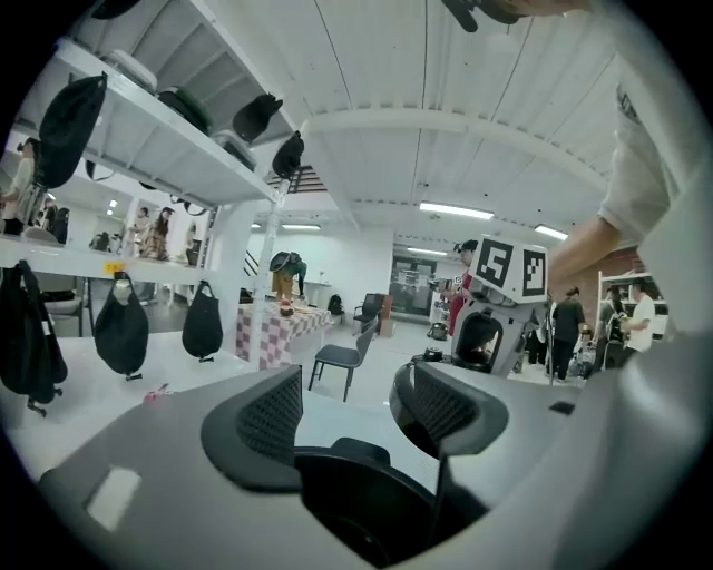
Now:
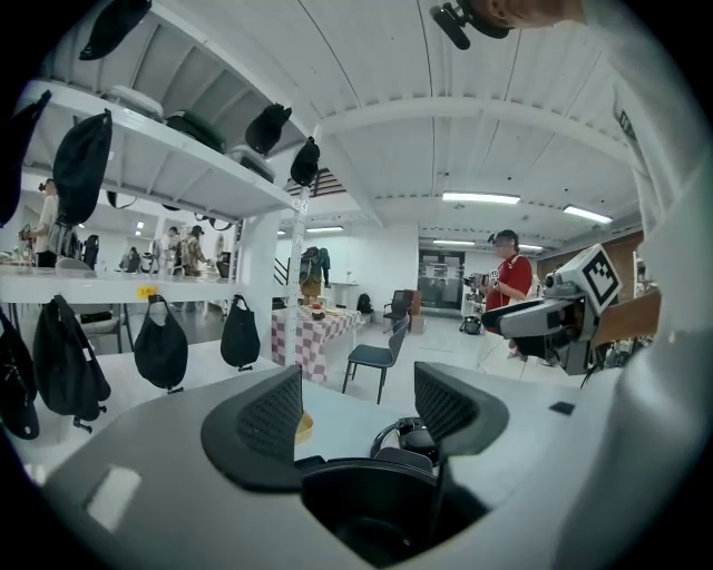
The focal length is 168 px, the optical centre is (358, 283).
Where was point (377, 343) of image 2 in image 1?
[345, 344]
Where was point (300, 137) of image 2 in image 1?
[286, 130]
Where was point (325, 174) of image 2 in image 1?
[308, 171]
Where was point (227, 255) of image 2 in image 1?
[198, 243]
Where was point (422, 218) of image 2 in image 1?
[399, 225]
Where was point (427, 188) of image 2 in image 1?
[406, 197]
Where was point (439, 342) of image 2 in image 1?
[407, 346]
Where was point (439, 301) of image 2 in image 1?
[409, 306]
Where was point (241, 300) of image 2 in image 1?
[206, 286]
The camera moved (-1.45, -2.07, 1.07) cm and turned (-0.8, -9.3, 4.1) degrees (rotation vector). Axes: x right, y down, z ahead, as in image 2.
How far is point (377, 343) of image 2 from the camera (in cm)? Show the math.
Match in image 1: (345, 344)
Lens distortion: small
Corrected for the turn = (345, 344) rotated by (0.8, 9.3, -4.1) degrees = (377, 341)
Disparity in y = 341 - 343 = -2 px, too small to triangulate
Depth: about 299.4 cm
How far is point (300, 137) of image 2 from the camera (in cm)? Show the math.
Match in image 1: (286, 130)
Lens distortion: too large to triangulate
Depth: about 72.0 cm
